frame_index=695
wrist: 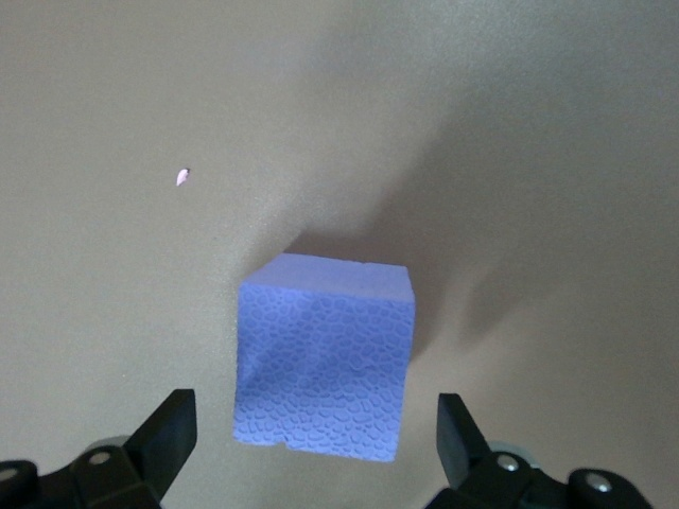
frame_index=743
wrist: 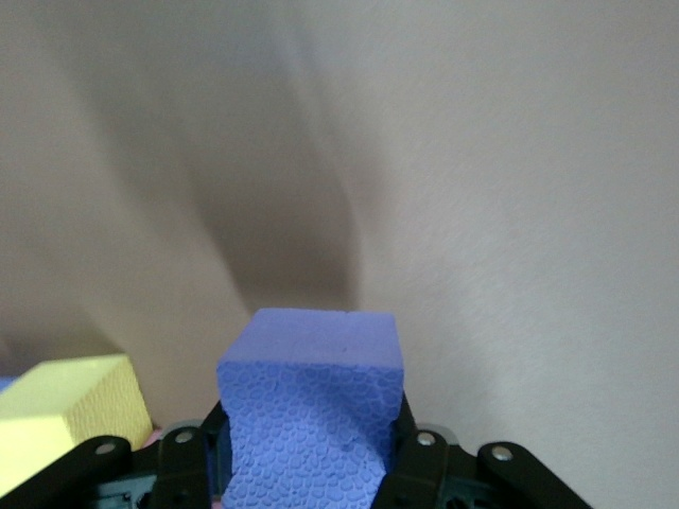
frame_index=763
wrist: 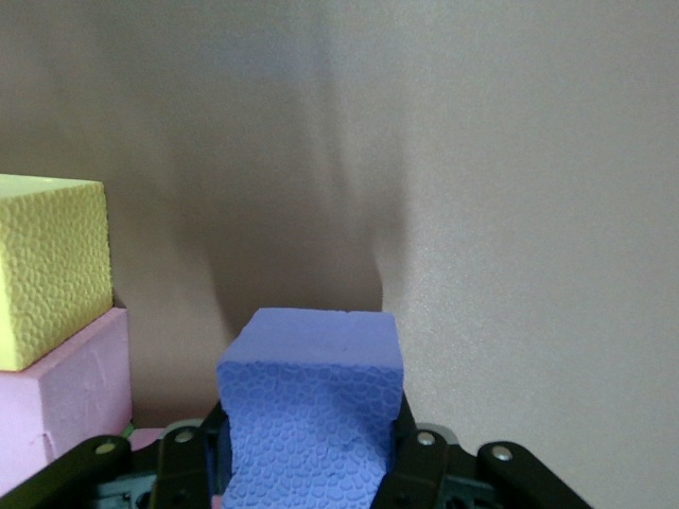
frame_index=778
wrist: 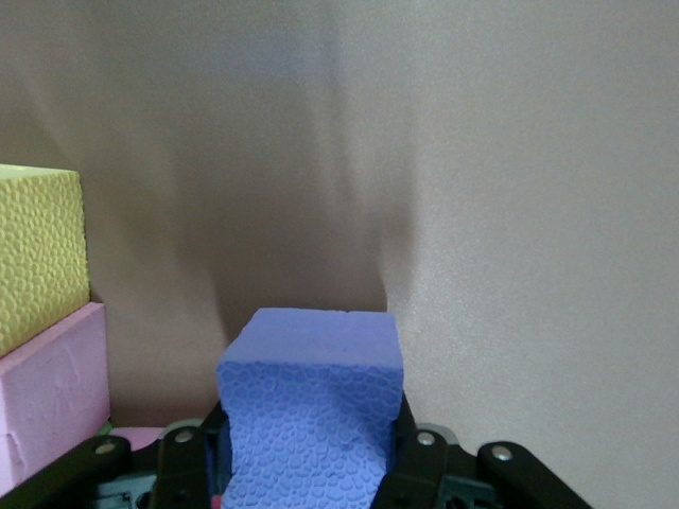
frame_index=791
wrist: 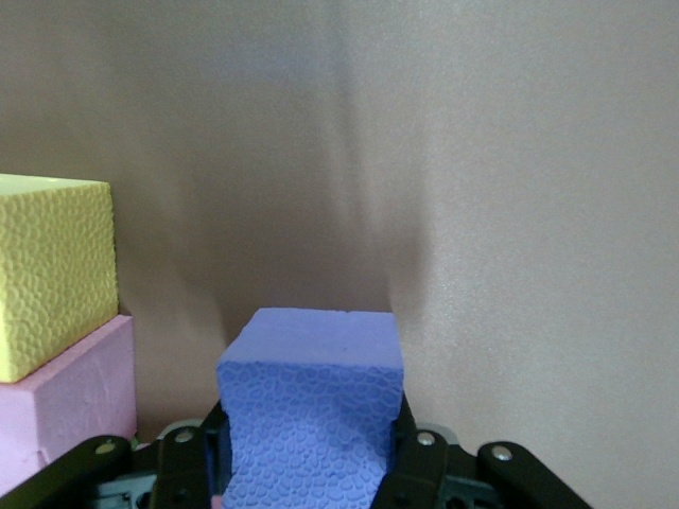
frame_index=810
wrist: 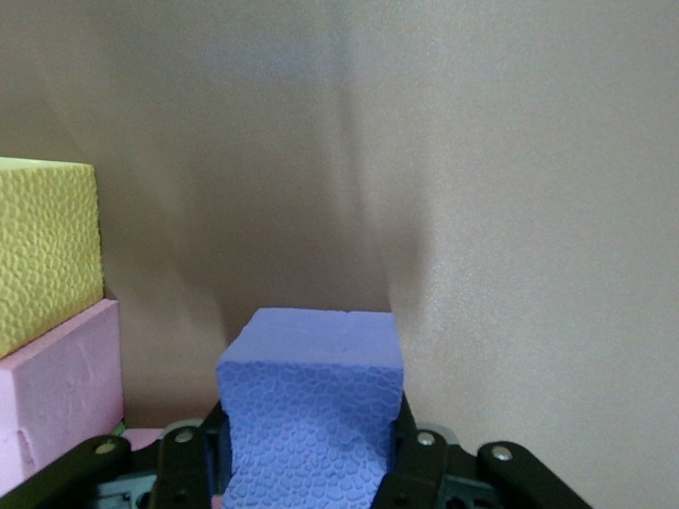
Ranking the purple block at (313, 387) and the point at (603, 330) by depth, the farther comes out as the point at (603, 330).
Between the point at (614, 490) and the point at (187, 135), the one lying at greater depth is the point at (614, 490).
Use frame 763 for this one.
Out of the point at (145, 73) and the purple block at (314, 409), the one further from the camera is the point at (145, 73).
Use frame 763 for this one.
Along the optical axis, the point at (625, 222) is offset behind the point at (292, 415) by 50 millimeters.
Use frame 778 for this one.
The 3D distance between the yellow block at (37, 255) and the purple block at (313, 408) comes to 116 millimeters.
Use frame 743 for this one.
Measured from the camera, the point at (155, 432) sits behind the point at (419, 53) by 82 millimeters.
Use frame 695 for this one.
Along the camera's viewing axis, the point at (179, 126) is 186 millimeters out.
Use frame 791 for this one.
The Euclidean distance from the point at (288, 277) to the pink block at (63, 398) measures 91 millimeters.
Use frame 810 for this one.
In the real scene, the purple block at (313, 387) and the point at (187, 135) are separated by 110 millimeters, point to point.
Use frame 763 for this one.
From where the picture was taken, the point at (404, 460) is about 103 millimeters away.
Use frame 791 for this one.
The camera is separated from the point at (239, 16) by 152 millimeters.
